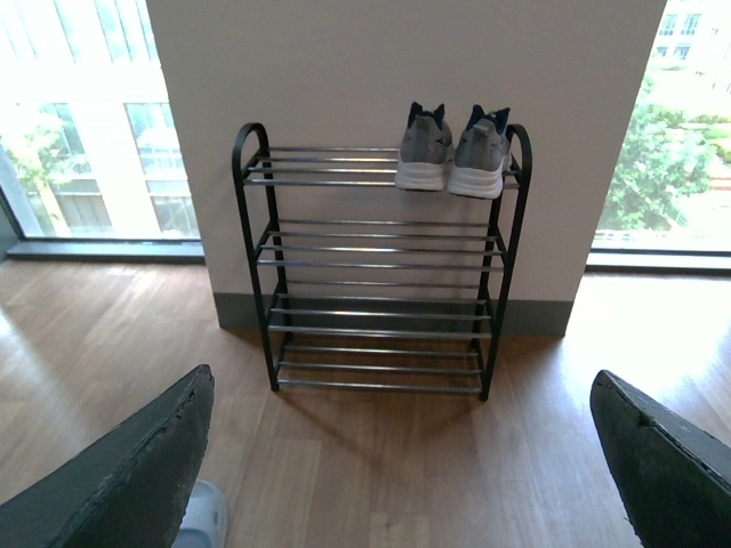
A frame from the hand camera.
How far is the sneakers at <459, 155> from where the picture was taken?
70.3 cm.
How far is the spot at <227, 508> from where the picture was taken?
77.8 cm.
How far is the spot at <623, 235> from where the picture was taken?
150.7 cm.
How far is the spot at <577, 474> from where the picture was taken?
82.5 cm.
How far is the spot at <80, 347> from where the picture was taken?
111.5 cm.
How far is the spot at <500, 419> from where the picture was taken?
93.0 cm.
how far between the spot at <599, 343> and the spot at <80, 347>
129.1 cm.
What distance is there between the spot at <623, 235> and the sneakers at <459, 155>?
107.5 cm.
